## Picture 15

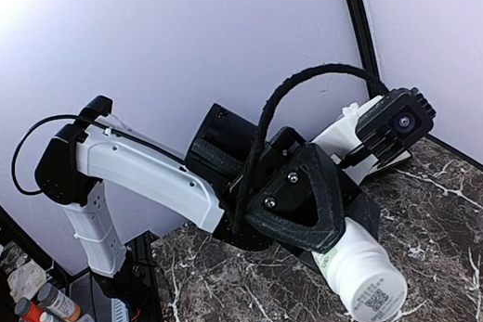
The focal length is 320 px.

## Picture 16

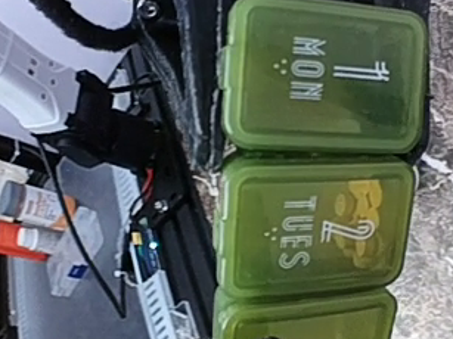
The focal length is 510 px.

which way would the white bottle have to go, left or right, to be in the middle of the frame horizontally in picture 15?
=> left
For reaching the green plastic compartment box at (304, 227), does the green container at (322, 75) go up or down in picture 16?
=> down
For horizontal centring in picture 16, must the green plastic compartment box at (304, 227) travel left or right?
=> left
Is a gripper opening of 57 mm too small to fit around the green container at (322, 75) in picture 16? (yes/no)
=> no
